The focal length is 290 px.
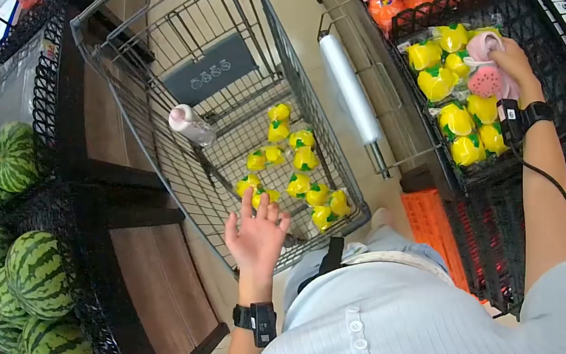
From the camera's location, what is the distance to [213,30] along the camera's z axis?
717 millimetres

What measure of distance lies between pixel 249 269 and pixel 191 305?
90.4cm

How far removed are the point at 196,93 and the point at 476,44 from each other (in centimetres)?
77.4

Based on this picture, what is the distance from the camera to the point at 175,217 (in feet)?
4.460

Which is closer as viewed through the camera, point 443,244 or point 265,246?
point 265,246

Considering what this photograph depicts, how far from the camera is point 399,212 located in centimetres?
132.9

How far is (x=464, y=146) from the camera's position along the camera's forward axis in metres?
0.461

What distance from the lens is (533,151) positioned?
0.295m

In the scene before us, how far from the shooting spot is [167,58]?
730mm

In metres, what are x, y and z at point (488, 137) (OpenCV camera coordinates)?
(0.386, -0.070, 0.451)

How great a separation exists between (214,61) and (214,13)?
152 millimetres

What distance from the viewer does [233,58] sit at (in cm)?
80.9

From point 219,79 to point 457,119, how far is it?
0.674 m

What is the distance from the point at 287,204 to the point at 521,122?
28.21 inches

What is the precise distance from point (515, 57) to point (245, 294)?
612 mm

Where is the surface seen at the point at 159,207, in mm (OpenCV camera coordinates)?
(-574, 144, 1261)

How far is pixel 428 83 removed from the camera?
0.481 meters

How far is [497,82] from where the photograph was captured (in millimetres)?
390

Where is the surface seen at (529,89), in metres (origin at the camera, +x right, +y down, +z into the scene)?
(0.385, -0.134, 0.324)
